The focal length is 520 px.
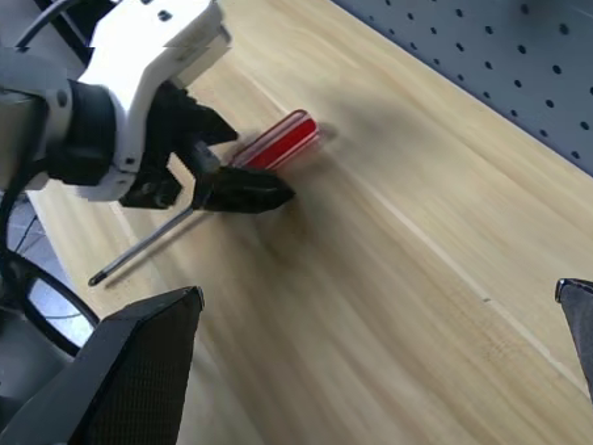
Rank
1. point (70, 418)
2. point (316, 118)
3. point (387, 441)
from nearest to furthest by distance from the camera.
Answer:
point (70, 418) < point (387, 441) < point (316, 118)

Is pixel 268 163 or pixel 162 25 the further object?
pixel 268 163

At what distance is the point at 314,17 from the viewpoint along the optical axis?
0.46m

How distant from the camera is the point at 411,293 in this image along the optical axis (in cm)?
28.7

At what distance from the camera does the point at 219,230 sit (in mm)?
352

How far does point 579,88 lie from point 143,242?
28.3 cm

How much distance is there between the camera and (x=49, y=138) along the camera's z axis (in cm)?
25.8

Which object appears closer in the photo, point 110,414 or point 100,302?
point 110,414

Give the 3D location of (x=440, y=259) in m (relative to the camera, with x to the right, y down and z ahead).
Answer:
(0.084, 0.021, 0.294)

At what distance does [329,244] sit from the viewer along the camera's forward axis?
1.054ft

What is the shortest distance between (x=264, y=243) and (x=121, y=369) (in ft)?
0.87

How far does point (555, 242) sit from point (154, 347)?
0.26m

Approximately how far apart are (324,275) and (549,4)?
186 mm

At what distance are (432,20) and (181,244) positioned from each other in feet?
0.74

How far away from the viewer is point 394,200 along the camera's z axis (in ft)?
1.07

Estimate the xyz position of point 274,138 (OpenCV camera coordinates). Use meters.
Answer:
(-0.014, -0.058, 0.364)

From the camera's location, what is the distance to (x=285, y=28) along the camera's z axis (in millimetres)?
460

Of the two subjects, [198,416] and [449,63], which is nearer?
[198,416]

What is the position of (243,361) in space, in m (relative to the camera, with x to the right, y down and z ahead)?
(-0.030, 0.080, 0.293)

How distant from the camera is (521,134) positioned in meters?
0.33

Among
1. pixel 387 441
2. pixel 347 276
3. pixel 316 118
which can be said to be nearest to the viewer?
pixel 387 441

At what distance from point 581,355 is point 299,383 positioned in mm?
201

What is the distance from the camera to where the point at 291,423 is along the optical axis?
264mm
